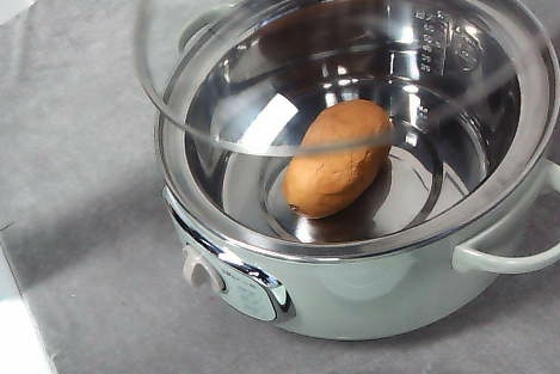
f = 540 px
In the real world, the longest dimension of the potato is about 8.9 cm.
A gripper closing on the potato needs an opening of about 5.7 cm.
